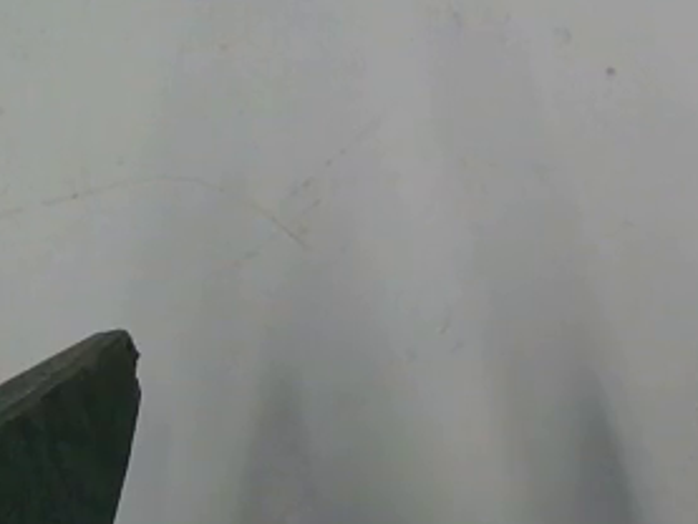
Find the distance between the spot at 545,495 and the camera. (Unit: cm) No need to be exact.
20 centimeters.
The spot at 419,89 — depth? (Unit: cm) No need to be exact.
25 centimeters.
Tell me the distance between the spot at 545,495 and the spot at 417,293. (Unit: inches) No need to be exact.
2 inches.
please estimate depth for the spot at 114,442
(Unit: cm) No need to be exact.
14 centimeters.
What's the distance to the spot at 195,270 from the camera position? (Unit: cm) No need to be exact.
24 centimeters.
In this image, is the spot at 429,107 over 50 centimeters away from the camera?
No.
